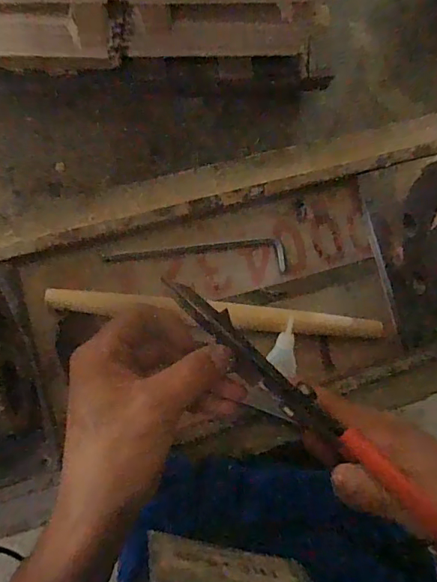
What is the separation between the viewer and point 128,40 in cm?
106.4

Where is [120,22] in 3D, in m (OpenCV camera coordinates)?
(-0.226, -0.618, 1.020)

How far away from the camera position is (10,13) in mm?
973

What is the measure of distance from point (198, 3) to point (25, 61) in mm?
455

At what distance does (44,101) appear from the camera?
1.176 m

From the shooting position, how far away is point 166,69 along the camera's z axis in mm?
1159

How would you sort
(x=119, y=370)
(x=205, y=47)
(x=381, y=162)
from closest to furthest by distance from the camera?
(x=119, y=370), (x=381, y=162), (x=205, y=47)

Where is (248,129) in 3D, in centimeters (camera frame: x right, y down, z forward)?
(8.6, -46.2, 129.3)

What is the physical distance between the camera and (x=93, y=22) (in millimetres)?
1011

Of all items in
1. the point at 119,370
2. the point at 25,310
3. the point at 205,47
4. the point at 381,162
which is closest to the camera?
the point at 119,370

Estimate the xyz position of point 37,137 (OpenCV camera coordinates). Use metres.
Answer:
(-0.500, -0.425, 1.229)

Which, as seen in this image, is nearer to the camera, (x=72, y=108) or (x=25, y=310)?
(x=25, y=310)

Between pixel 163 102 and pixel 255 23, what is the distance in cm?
30.7

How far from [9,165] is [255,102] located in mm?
704

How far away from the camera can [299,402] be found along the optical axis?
0.908 ft

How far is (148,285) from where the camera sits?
0.465m

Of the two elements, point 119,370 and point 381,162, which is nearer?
point 119,370

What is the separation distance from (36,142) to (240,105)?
1.890 ft

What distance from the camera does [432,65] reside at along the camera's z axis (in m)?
1.577

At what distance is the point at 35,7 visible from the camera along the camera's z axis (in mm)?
965

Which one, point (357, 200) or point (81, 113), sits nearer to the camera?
point (357, 200)

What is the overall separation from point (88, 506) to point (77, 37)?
1.052m

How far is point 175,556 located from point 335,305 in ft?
0.987
